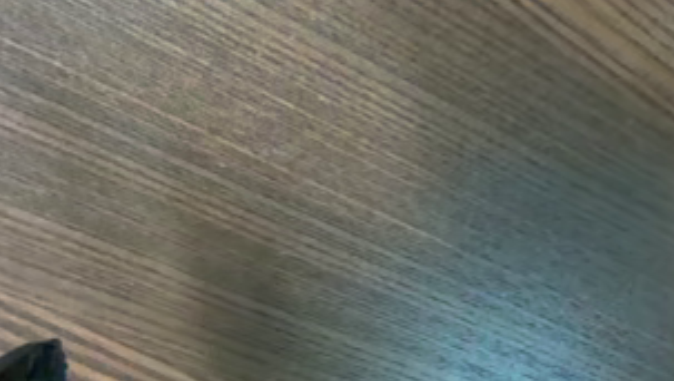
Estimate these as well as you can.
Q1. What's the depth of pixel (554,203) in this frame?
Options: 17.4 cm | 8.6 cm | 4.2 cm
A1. 17.4 cm

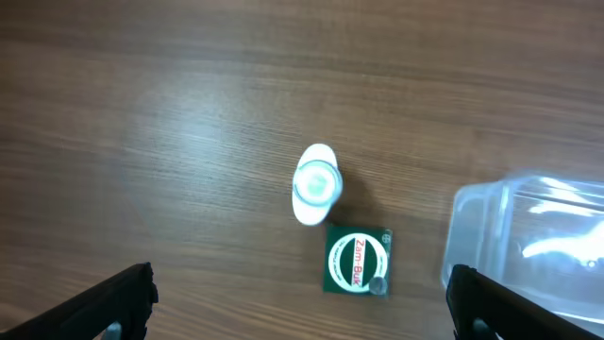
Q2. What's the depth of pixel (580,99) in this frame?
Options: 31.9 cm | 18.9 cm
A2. 31.9 cm

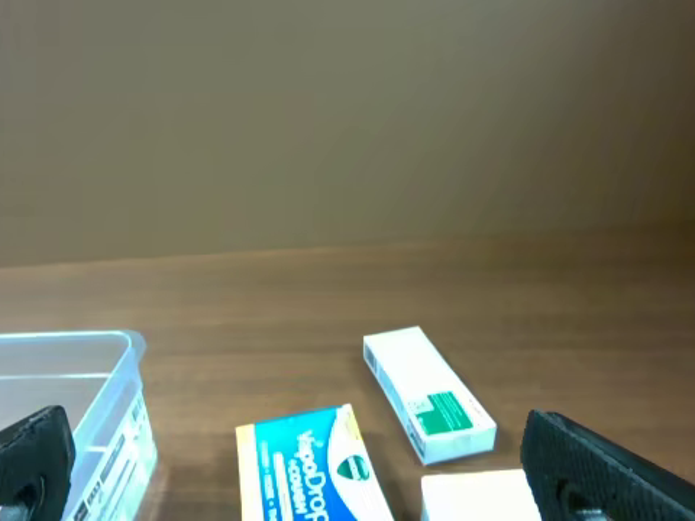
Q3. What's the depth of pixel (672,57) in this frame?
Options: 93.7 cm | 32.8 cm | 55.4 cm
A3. 55.4 cm

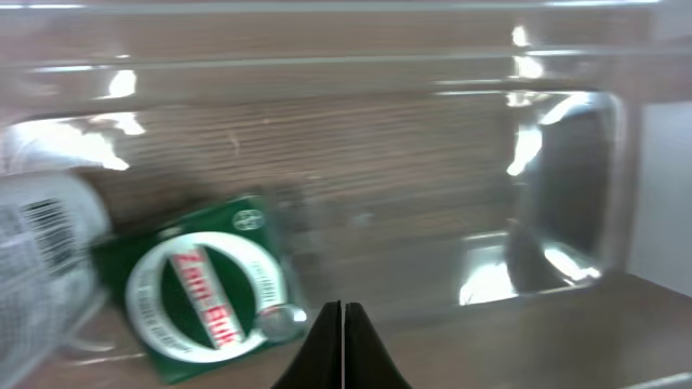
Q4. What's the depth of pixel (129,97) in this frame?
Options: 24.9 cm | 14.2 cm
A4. 14.2 cm

